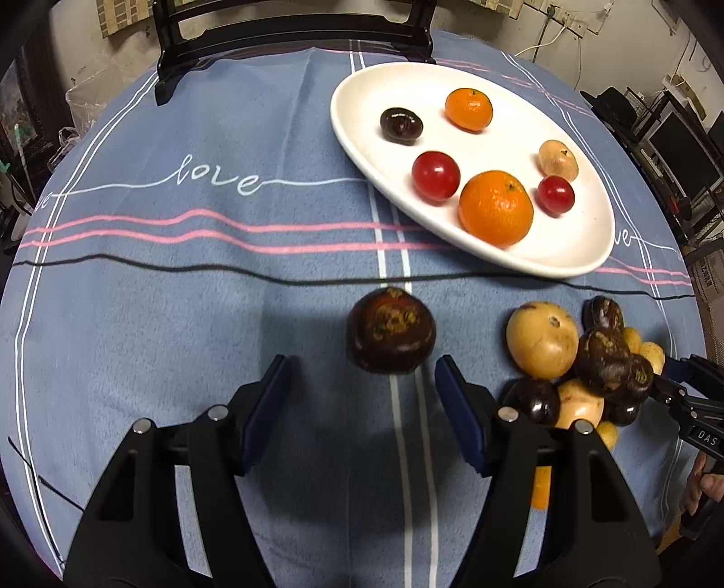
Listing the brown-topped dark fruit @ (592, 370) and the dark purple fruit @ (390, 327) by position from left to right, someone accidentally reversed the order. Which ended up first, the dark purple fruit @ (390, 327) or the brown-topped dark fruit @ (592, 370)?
the brown-topped dark fruit
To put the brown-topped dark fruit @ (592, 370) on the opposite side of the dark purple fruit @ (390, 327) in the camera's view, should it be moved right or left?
left
